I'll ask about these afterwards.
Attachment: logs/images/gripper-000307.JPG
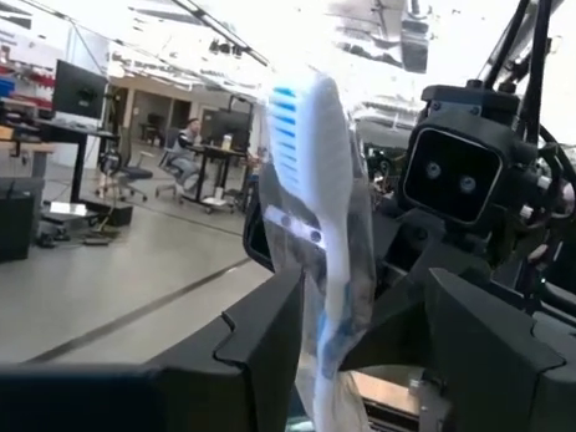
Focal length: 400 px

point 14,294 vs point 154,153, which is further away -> point 154,153
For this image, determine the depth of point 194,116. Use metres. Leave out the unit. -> 5.92
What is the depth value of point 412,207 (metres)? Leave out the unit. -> 0.21
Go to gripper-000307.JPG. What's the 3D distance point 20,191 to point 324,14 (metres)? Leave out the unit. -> 3.74
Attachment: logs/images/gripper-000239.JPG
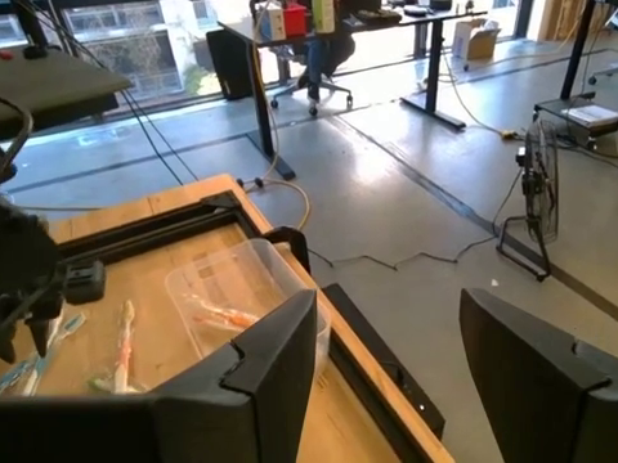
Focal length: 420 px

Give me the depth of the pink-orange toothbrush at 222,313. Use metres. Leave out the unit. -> 0.56
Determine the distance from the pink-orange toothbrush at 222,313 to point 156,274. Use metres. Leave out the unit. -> 0.17
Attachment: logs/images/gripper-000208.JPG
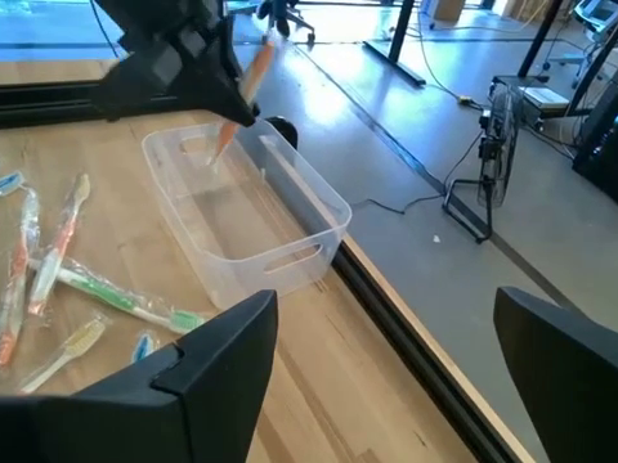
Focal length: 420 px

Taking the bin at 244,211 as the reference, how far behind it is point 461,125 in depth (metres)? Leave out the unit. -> 2.19
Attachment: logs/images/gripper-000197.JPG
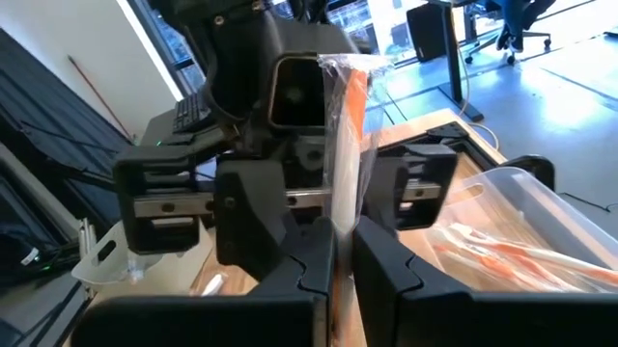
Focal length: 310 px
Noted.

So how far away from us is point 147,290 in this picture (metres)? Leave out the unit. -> 0.48
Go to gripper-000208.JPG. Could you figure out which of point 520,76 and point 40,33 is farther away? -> point 520,76
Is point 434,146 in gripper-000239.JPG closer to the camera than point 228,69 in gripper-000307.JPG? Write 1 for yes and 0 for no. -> 1
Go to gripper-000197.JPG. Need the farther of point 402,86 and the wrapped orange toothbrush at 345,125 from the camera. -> point 402,86
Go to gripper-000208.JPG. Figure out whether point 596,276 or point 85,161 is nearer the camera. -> point 85,161
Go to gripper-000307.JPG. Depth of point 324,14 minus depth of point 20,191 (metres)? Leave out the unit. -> 1.60
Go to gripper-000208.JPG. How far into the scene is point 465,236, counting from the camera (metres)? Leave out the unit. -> 1.86
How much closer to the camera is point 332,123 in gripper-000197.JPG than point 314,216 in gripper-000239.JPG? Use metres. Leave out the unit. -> 2.21
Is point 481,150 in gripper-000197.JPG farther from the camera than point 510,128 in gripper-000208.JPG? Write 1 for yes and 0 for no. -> 0
